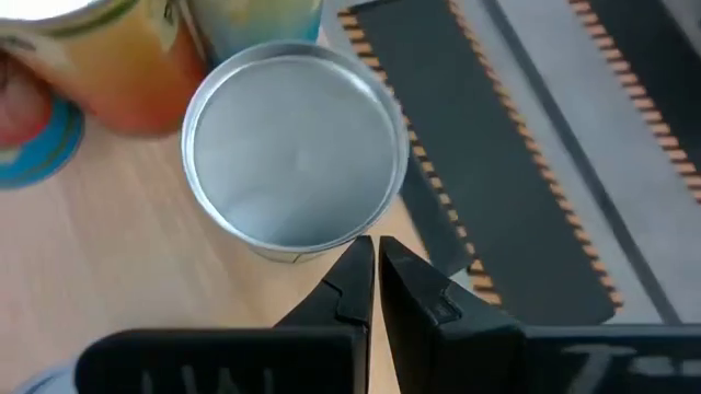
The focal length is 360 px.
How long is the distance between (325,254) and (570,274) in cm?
133.5

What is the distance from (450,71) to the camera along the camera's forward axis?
1.369 metres

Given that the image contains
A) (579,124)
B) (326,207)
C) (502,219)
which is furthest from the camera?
(579,124)

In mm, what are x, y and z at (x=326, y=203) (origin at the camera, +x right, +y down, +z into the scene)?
(-7, 2, 112)

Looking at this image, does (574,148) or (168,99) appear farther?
(574,148)

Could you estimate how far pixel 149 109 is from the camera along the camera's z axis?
0.170 meters

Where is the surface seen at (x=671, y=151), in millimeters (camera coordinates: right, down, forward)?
(1315, -179, 1435)

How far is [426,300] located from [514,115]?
1.479m

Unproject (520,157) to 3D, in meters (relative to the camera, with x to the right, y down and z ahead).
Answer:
(0.643, -0.145, 1.328)

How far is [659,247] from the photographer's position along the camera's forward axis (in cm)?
132.5

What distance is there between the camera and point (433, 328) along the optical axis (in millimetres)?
59

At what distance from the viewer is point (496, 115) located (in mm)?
1354

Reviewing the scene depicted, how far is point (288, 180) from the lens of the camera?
0.365 ft

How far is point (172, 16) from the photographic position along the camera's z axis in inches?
5.61

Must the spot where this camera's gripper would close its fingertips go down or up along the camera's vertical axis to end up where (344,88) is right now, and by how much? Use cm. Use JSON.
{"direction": "up", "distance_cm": 5.4}

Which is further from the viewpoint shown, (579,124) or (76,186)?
(579,124)

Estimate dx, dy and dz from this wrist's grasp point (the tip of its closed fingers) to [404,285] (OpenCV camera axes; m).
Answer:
(0.001, 0.000, -0.035)

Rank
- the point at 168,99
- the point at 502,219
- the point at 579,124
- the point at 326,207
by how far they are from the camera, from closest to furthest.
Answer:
the point at 326,207 < the point at 168,99 < the point at 502,219 < the point at 579,124

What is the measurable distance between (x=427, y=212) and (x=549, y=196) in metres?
0.480

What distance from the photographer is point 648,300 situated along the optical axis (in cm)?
126.7

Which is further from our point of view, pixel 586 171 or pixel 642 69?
pixel 642 69

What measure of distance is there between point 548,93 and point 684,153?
2.030ft

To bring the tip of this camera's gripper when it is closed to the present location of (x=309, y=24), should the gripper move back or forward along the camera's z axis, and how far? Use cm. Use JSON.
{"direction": "forward", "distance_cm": 6.0}

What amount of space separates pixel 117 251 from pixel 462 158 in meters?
1.240

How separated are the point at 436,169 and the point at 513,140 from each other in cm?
33.8

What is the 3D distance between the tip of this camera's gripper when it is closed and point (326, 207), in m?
0.023

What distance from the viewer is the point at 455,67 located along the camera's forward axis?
4.517 ft
